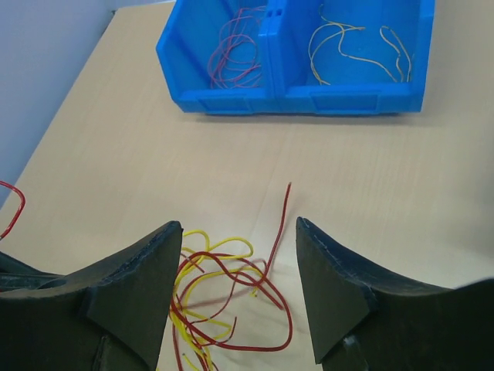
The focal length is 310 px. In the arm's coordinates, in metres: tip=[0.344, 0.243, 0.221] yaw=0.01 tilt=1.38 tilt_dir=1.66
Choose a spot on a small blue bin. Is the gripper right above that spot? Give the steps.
Small blue bin: pixel (367, 77)
Going straight down, the gripper lands at: (316, 290)
Error right in the image ~ 0.095 m
Error up in the image ~ 0.246 m
Image right, in the arm's axes = (cos(yaw), sin(yaw)) = (cos(0.01), sin(0.01)) = (1.000, 0.010)
Image up, in the arm's axes = (-sin(yaw), cos(yaw)) = (-0.010, 1.000)
Move = error right * image right + error up * image up = 0.095 * (1.000, 0.010) + 0.246 * (-0.010, 1.000) = (0.093, 0.247) m
New position = tip + move = (0.344, 0.243) + (0.093, 0.247) = (0.437, 0.490) m
Distance to move = sqrt(0.093**2 + 0.247**2) = 0.264 m
Lined up (within 0.02 m)? 0.264 >= 0.02, so no
